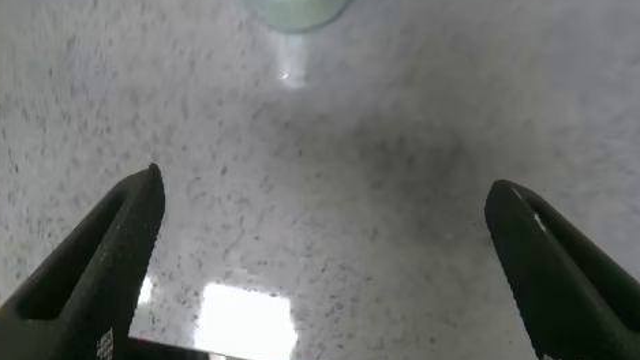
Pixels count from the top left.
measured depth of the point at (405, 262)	271 mm.
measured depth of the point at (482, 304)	270 mm.
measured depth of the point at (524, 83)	276 mm.
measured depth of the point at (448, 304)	270 mm.
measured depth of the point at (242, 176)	272 mm.
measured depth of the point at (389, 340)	268 mm.
